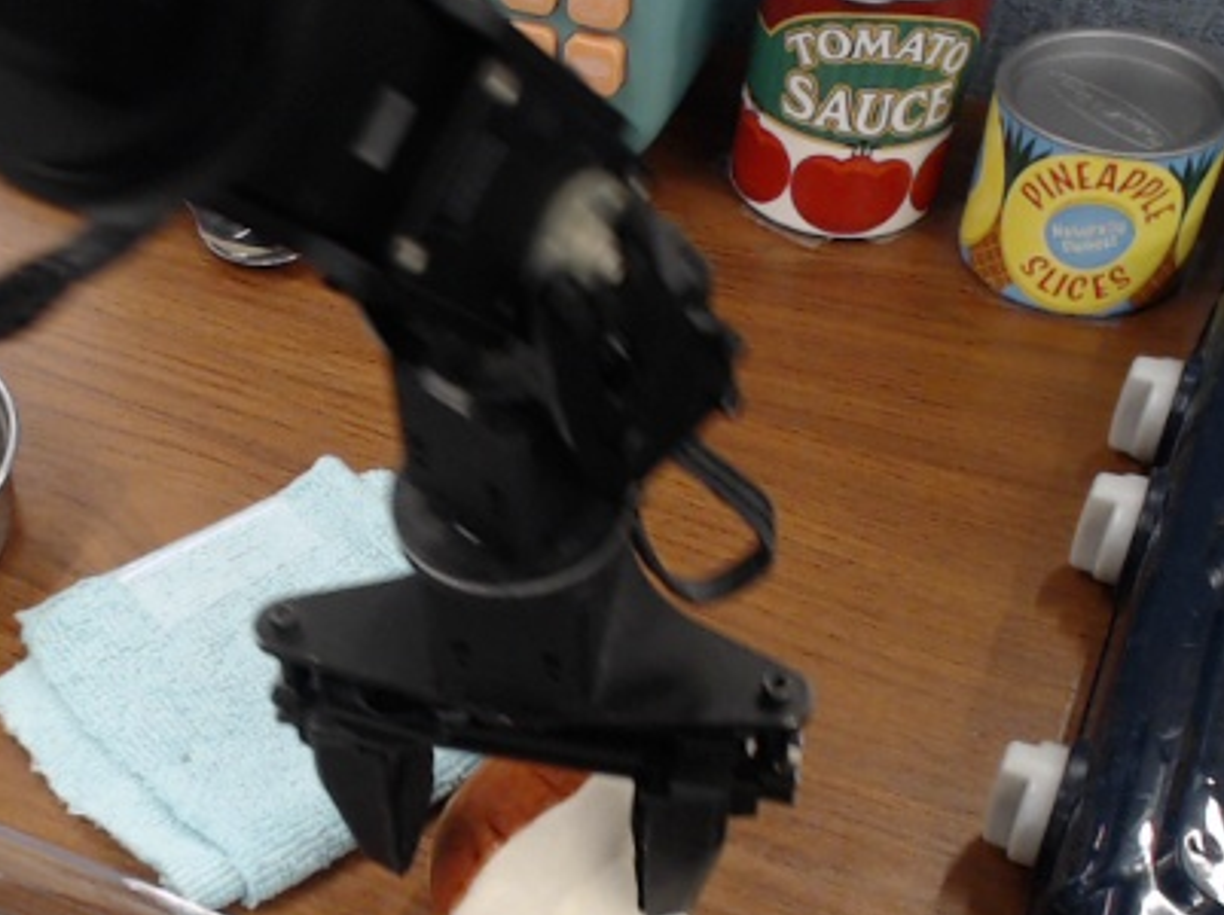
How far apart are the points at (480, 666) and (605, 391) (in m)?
0.076
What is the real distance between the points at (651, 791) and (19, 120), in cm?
20.4
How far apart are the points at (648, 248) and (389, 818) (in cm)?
15.2
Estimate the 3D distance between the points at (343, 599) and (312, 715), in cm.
2.3
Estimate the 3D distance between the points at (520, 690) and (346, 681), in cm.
4.0
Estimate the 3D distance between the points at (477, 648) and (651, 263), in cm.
8.9
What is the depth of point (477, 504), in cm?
28.7
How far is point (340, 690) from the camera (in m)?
0.348
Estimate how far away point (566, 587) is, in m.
0.290
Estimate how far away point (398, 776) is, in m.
0.364
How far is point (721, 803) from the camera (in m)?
0.331
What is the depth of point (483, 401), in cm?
26.7
